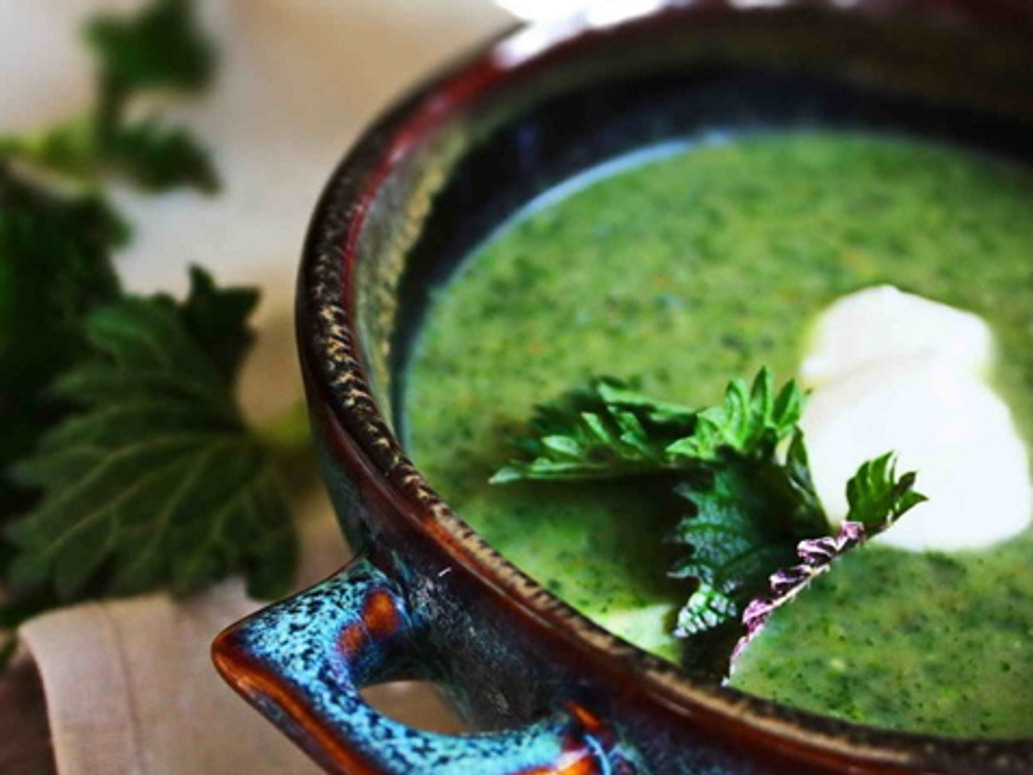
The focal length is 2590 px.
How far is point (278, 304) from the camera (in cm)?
39.6
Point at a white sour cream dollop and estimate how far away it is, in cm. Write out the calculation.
Location: (914, 418)
Opposite edges: (837, 301), (999, 540)
Apparent size = sqrt((999 - 837)^2 + (540 - 301)^2) = 289 px
Physical size ≈ 3.8 cm
Distance = focal length * physical size / apparent size = 2590 * 3.8 / 289 = 34.1 cm
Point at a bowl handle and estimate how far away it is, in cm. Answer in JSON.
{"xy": [403, 758], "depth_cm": 26.6}
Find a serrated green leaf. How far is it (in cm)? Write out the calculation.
Location: (157, 462)
Opposite edges: (131, 592), (195, 271)
Apparent size = sqrt((195 - 131)^2 + (592 - 271)^2) = 327 px
Physical size ≈ 4.5 cm
Distance = focal length * physical size / apparent size = 2590 * 4.5 / 327 = 35.6 cm
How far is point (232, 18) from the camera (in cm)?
44.1
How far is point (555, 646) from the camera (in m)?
0.271
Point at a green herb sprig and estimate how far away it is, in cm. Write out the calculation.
Location: (717, 490)
Opposite edges: (535, 412), (852, 546)
Apparent size = sqrt((852 - 535)^2 + (546 - 412)^2) = 344 px
Physical size ≈ 4.1 cm
Distance = focal length * physical size / apparent size = 2590 * 4.1 / 344 = 30.9 cm
